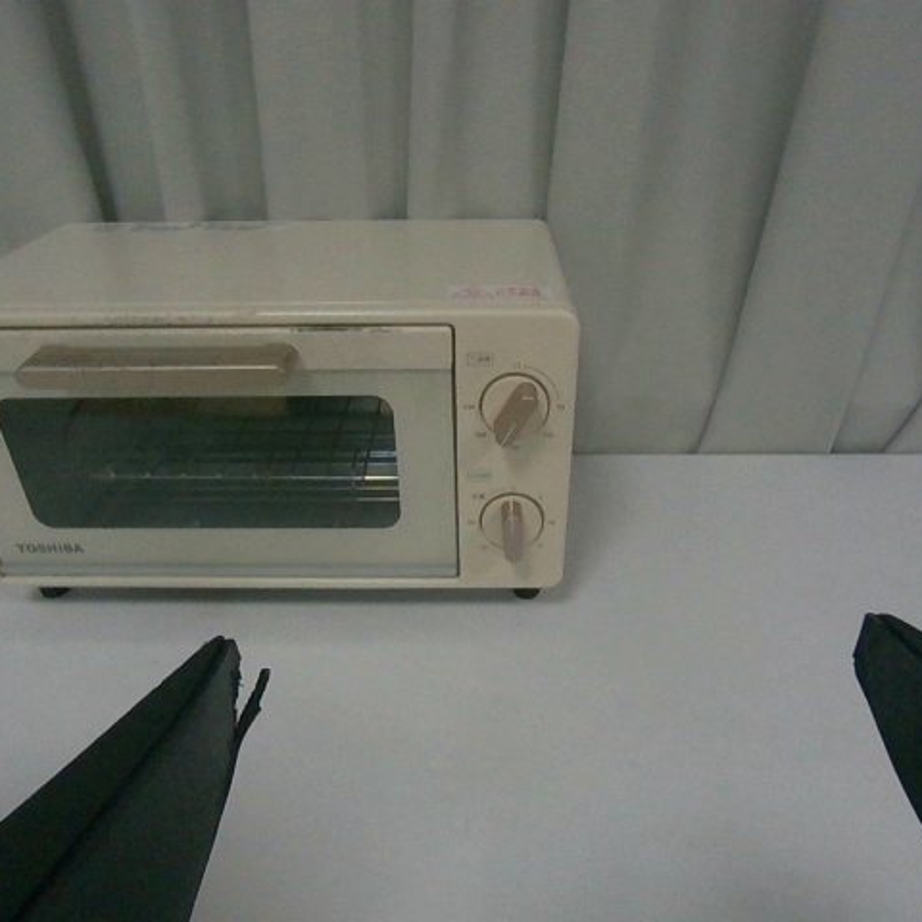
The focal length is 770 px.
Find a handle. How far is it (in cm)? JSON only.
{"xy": [133, 369], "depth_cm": 36.9}
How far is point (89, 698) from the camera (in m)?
0.430
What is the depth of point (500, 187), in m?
0.518
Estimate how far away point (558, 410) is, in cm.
40.0
